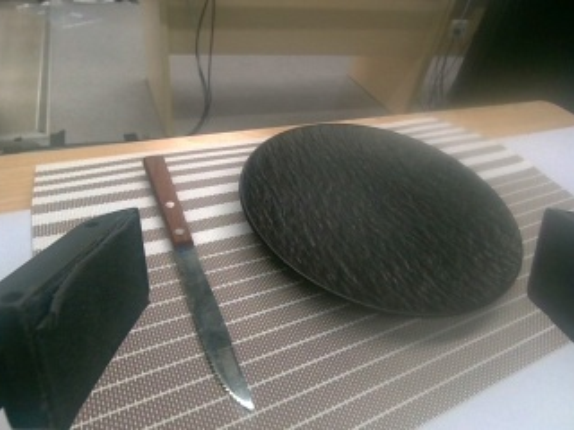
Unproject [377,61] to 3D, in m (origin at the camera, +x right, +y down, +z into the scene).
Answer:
(0.468, -0.792, 1.987)

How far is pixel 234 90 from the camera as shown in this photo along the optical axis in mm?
1834

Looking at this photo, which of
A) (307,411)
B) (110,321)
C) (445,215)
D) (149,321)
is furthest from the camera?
(445,215)

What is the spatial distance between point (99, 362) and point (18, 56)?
2.348m

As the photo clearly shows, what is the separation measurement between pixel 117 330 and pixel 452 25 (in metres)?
1.971

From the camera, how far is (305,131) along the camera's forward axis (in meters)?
0.349

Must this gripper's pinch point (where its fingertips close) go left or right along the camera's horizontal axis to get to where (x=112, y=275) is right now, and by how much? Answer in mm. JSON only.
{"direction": "left", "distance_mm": 46}

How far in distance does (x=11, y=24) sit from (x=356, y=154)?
8.518 feet

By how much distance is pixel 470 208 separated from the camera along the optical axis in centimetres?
30.7

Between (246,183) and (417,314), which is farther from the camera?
(246,183)

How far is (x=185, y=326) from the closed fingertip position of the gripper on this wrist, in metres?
0.132

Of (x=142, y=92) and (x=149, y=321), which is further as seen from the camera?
(x=142, y=92)

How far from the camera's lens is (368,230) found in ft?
0.925

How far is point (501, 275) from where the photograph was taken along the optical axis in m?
0.249

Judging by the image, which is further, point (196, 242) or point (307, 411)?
point (196, 242)

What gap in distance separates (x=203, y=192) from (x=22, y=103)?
169.3 cm

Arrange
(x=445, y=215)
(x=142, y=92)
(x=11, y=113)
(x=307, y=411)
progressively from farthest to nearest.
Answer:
(x=142, y=92) > (x=11, y=113) > (x=445, y=215) > (x=307, y=411)

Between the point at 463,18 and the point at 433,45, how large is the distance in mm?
162

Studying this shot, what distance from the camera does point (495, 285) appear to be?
24.1 cm

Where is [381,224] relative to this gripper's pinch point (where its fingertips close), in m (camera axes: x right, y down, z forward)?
(0.058, 0.001, 0.176)

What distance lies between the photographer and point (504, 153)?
42.1cm

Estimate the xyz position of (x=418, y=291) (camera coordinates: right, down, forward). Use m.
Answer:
(0.081, 0.047, 0.237)

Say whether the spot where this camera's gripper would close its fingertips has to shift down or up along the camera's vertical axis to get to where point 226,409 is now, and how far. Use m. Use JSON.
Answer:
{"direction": "down", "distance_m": 0.085}

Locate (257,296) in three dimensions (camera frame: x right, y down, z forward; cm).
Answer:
(-1.8, 4.9, 23.4)

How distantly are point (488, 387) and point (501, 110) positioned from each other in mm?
476

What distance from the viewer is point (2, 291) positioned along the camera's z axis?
0.056 m

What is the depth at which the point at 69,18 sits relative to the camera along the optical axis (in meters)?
2.341
